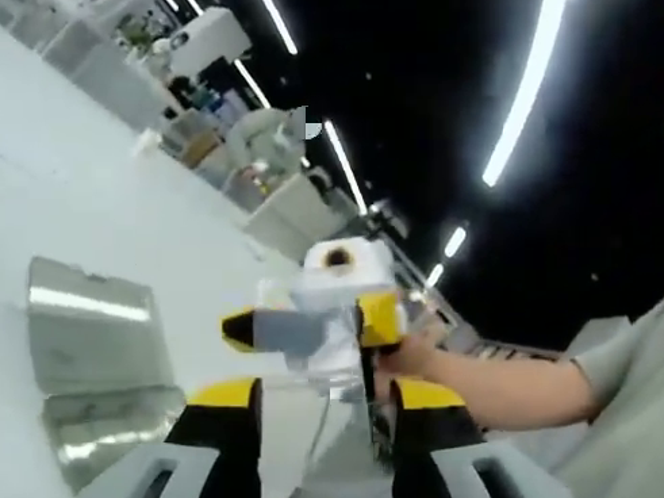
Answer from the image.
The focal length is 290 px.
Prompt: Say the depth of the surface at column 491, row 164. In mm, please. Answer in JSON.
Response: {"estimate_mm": 2217}

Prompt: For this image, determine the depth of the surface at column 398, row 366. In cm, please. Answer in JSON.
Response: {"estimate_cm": 24.9}

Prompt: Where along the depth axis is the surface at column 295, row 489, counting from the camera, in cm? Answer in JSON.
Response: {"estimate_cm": 30.7}

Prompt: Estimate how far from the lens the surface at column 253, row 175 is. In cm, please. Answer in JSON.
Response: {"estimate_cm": 148.9}

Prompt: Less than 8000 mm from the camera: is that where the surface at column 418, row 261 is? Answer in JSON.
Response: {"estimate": true}

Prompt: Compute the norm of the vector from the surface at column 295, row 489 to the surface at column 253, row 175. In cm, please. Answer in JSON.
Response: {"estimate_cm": 145.0}

